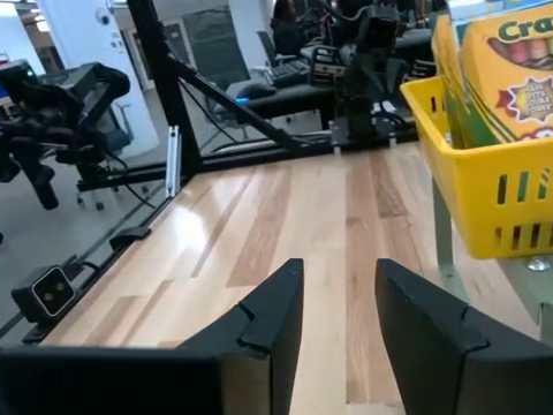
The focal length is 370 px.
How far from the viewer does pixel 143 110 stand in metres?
3.756

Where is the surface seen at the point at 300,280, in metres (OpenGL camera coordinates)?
(0.006, -0.017, -0.089)

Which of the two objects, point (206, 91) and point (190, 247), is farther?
point (206, 91)

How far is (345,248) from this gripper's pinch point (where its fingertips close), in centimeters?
33.3

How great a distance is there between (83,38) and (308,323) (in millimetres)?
4129

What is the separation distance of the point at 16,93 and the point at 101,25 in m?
3.505

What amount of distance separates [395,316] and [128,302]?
409 mm

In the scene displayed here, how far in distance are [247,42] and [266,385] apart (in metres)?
4.603

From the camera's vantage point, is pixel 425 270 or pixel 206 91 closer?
pixel 425 270

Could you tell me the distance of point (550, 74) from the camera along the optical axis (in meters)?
0.166

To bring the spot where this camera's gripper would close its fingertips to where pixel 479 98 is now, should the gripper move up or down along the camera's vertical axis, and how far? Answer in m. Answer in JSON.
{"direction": "up", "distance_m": 0.072}

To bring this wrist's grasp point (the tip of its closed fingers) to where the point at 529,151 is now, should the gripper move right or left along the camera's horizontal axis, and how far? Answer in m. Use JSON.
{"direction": "right", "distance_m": 0.072}

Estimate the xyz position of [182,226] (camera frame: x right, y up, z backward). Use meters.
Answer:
(-0.144, -0.030, -0.593)

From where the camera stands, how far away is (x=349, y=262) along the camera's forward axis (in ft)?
1.342

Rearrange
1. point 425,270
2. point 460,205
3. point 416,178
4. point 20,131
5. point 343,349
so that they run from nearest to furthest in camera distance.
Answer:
point 460,205, point 343,349, point 425,270, point 416,178, point 20,131

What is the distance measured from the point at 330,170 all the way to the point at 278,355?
0.622 metres

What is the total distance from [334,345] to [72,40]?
4.171 metres

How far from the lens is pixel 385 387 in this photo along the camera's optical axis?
263 mm

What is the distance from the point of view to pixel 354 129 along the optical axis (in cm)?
72.6

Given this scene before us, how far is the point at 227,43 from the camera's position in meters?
3.760

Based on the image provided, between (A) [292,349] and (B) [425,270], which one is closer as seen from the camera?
(A) [292,349]

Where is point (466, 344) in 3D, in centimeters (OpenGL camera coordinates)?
(3.0, -2.2, -5.8)

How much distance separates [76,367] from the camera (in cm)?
3.6

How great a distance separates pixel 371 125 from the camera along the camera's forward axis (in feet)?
2.356

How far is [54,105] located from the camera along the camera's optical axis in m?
0.776

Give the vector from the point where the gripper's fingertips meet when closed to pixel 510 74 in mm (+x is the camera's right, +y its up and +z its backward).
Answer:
(94, 83, -63)

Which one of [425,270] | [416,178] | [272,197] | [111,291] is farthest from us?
[272,197]
